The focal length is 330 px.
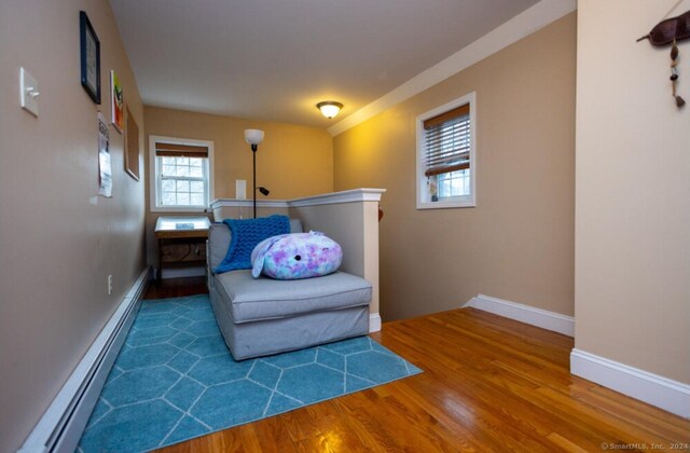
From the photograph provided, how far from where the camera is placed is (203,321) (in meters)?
2.59

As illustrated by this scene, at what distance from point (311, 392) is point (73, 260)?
1185 mm

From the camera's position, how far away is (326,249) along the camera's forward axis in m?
2.23

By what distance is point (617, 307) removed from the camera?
1506 mm

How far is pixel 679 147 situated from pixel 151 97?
491 centimetres

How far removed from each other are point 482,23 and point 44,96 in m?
2.86

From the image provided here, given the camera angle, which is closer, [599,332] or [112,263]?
[599,332]

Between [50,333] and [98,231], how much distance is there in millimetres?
852

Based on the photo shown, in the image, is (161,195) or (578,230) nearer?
(578,230)

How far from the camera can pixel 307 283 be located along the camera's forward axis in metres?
2.05

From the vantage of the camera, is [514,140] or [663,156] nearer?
[663,156]

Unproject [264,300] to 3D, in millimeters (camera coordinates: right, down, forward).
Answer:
(-442, 406, 1819)

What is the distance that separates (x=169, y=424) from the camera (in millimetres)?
1296

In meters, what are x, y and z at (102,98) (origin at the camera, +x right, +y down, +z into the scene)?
(-1.49, -0.79, 2.04)

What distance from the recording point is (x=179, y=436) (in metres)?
1.22

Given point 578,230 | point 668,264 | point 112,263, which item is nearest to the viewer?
point 668,264

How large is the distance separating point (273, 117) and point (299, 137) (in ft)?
2.00

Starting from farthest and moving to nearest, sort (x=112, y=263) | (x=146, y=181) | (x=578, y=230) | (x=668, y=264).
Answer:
(x=146, y=181), (x=112, y=263), (x=578, y=230), (x=668, y=264)

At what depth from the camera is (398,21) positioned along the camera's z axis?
8.57ft

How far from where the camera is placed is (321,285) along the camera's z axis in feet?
6.68

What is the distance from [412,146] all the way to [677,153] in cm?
256

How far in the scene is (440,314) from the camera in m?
2.74

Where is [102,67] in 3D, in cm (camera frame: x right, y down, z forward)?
(-153, -101, 209)
